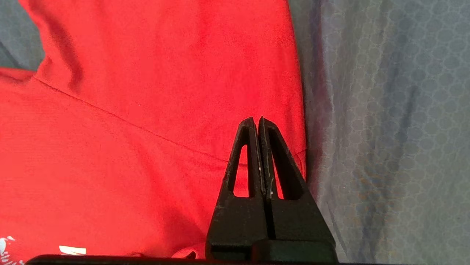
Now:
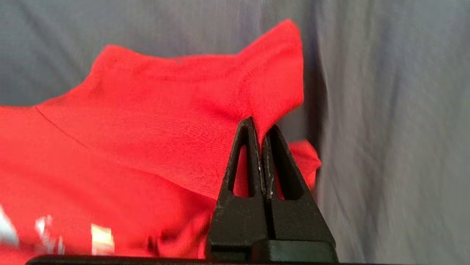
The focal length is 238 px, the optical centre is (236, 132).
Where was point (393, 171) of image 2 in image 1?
[399, 193]
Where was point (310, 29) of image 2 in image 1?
[314, 25]
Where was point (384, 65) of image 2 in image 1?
[398, 73]
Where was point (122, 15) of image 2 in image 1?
out of view
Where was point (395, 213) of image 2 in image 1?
[398, 237]
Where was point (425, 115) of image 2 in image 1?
[441, 134]
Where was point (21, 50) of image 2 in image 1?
out of view
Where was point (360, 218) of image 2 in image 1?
[359, 239]
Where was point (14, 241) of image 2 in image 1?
out of view
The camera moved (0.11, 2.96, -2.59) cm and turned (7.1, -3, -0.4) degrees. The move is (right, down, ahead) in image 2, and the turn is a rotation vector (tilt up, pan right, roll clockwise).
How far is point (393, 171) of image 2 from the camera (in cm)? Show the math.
Match in image 1: (399, 193)
Lens distortion: small
Without the rotation = (399, 193) rotated by (-7.1, 3, 0.4) degrees = (425, 230)
Parallax in y = 230 - 171 = 59 px
Pixels from centre = 230 - 132 = 98 px
Depth = (focal length * move down - pixels from centre * move ahead) / parallax = (238 * 2.96 - 98 * (-2.59)) / 59 = (704.48 - (-253.82)) / 59 = 958.3 / 59 = 16.2 cm
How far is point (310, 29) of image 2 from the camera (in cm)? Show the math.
Match in image 1: (314, 25)
Lens distortion: small
Without the rotation = (314, 25) rotated by (-7.1, 3, 0.4) degrees = (325, 58)
Parallax in y = 58 - 29 = 29 px
Pixels from centre = 58 - 132 = -74 px
Depth = (focal length * move down - pixels from centre * move ahead) / parallax = (238 * 2.96 - (-74) * (-2.59)) / 29 = (704.48 - 191.66) / 29 = 512.82 / 29 = 17.7 cm
